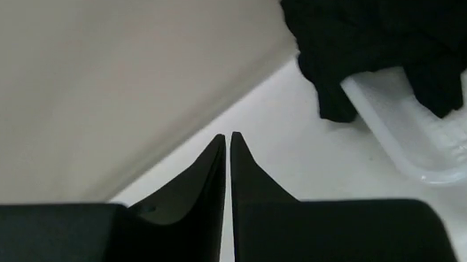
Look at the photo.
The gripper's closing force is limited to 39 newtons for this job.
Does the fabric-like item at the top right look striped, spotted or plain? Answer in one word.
Plain
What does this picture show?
A dark, fabric-like item lies over the edge of a white container on a pale surface, with two black gripper fingers in the foreground.
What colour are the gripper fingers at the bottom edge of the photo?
Black
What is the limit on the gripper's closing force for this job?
39 newtons
